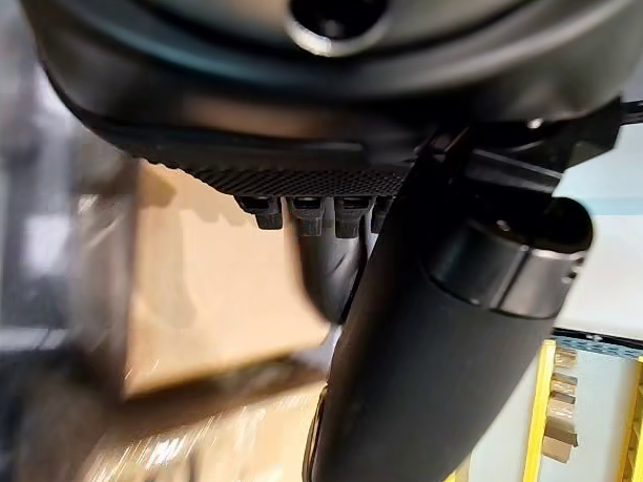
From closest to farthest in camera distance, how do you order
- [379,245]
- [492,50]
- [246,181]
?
[492,50] → [379,245] → [246,181]

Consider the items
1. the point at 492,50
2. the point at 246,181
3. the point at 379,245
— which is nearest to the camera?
the point at 492,50

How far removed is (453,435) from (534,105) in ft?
0.210

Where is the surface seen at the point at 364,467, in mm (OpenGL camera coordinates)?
(10, -55, -75)

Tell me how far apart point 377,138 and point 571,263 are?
3.7cm

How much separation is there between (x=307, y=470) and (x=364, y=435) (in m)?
0.035

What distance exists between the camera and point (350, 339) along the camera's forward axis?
0.070 metres

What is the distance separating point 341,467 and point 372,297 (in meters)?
0.048

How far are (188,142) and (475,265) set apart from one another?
0.175ft

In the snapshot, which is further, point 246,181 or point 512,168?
point 246,181

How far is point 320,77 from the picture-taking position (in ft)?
0.147

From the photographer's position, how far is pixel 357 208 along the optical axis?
0.433 ft

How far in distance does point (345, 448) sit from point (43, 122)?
0.207 metres

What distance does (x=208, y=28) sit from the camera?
4.2 cm

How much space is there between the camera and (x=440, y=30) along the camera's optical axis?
39mm

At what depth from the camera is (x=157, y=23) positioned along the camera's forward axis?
0.042m

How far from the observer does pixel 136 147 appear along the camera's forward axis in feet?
0.204

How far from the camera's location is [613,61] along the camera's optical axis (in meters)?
0.041

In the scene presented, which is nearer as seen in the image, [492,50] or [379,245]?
[492,50]

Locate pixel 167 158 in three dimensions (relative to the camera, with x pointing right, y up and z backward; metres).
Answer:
(-0.031, 0.017, -0.066)

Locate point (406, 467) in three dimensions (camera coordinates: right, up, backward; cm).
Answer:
(2.0, -5.4, -7.2)

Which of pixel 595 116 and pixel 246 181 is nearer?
pixel 595 116

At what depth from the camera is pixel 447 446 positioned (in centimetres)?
6.7
